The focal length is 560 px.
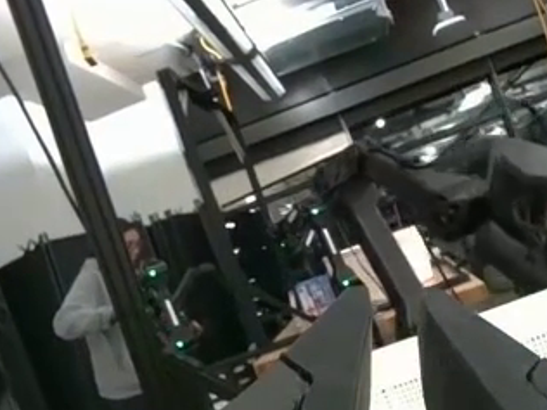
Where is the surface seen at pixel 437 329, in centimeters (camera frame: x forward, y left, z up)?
(8.4, -2.5, -1.9)

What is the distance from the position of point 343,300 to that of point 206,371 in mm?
768

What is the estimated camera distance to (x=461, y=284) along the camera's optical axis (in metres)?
1.586

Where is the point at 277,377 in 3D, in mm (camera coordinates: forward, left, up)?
(71, -1, -22)

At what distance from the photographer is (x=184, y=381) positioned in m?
0.806

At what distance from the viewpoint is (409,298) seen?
724 millimetres

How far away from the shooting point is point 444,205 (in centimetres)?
58.5

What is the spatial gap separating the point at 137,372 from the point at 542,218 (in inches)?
22.45

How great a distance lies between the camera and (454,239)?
581 mm

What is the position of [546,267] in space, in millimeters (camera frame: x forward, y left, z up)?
(504, -259, -59)

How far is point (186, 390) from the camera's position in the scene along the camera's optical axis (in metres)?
0.806

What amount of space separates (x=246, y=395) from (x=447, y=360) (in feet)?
0.099

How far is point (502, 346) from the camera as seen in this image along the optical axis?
7.4cm

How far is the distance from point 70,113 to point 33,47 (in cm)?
10.2

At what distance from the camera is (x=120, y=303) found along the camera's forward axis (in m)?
0.792

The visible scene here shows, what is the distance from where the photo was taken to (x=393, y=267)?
741 mm

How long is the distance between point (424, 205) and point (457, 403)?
56.3cm
